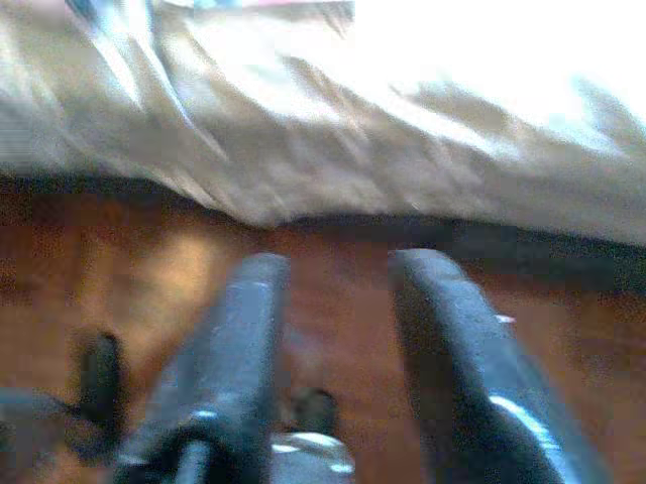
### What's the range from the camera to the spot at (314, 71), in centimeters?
approximately 32.6 cm

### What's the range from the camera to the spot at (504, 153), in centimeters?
approximately 37.0 cm

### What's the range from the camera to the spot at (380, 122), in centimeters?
approximately 35.8 cm

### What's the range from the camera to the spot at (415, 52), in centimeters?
approximately 31.8 cm

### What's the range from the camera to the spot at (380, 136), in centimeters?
approximately 37.3 cm

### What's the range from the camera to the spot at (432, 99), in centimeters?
approximately 33.7 cm

